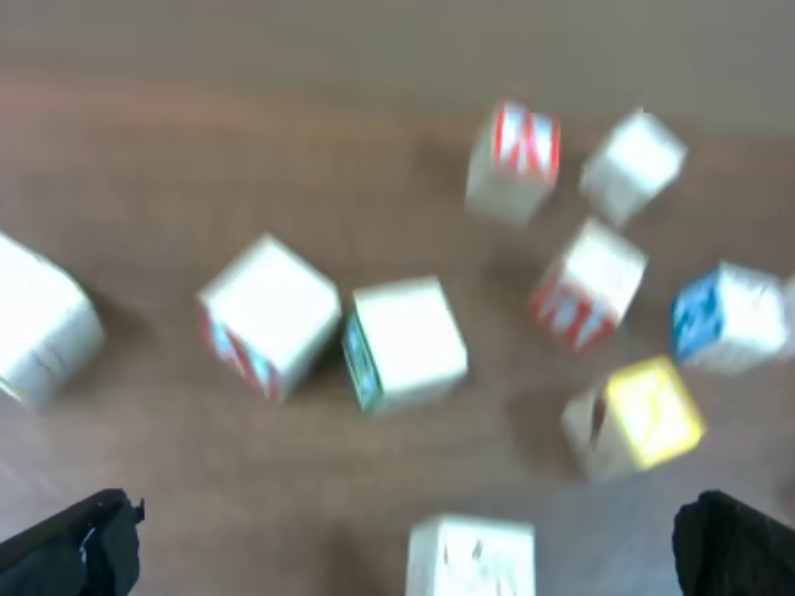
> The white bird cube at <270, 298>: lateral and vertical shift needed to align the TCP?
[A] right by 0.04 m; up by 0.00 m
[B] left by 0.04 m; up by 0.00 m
B
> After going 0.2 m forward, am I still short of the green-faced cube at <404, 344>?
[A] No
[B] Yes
A
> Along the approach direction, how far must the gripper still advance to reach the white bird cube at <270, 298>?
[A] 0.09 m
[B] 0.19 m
A
